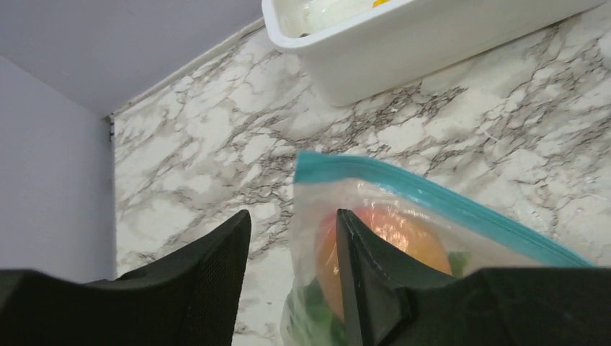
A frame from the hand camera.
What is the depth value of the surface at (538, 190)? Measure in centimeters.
31.4 centimeters
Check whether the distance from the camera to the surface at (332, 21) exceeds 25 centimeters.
yes
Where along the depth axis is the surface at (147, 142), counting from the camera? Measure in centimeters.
55.8 centimeters
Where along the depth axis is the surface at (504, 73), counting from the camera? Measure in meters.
0.381 meters
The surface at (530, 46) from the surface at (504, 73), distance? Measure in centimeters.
4.9 centimeters
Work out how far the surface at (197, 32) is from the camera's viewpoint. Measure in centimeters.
59.2 centimeters
